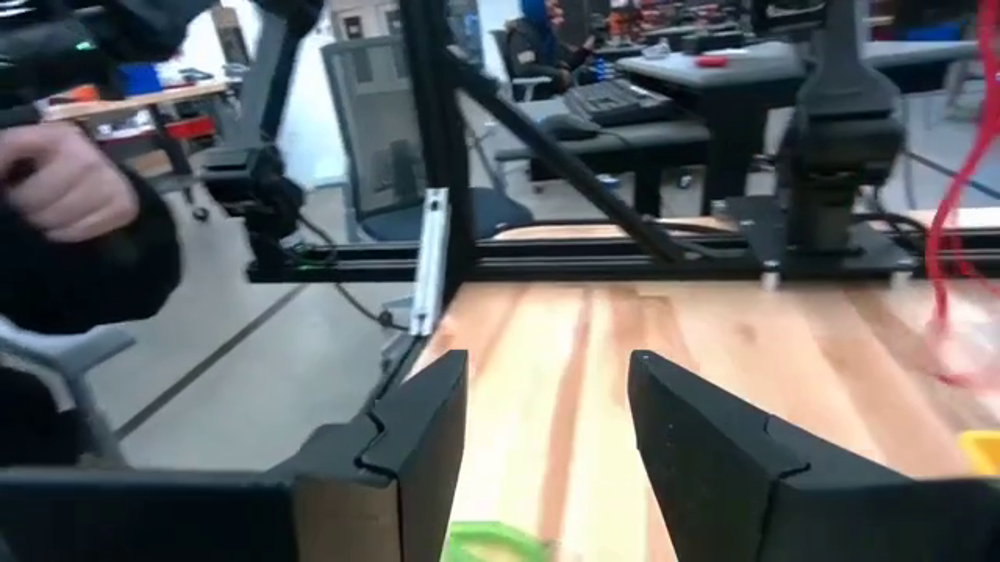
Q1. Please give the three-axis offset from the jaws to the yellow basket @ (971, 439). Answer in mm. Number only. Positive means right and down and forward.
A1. [+200, +89, +92]

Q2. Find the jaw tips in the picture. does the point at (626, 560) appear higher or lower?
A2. lower

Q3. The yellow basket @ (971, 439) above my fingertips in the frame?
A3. no

